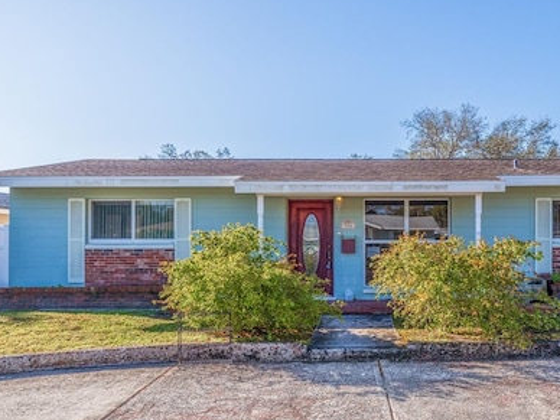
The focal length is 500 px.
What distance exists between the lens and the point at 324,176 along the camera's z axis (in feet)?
35.9

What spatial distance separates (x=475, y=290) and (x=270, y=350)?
9.41 ft

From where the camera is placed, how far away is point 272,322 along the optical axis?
6769 millimetres

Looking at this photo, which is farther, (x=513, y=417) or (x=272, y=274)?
(x=272, y=274)

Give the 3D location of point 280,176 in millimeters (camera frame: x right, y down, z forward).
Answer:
(51, -711, 11066)

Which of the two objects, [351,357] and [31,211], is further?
[31,211]

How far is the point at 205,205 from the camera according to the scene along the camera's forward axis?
1145 centimetres

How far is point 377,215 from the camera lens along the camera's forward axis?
35.9ft

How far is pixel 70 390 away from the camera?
213 inches

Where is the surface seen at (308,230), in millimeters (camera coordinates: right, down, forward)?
(654, 458, 11213)

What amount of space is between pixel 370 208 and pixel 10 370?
7205mm

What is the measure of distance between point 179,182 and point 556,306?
764cm

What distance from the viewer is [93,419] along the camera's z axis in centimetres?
448

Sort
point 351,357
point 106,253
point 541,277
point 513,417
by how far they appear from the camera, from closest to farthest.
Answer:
point 513,417 → point 351,357 → point 541,277 → point 106,253

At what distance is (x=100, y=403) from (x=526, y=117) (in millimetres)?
30626

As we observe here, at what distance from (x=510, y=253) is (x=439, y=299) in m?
1.23

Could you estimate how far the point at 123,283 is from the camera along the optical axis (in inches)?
449

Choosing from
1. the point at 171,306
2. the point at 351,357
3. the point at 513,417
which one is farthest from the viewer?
the point at 171,306

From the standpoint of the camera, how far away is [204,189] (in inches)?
451

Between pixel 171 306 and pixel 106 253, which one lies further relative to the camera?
pixel 106 253

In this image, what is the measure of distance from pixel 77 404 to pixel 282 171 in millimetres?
8004

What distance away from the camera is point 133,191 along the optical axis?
1148cm

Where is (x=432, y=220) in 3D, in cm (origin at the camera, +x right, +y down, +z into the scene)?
(339, 22, 1080)
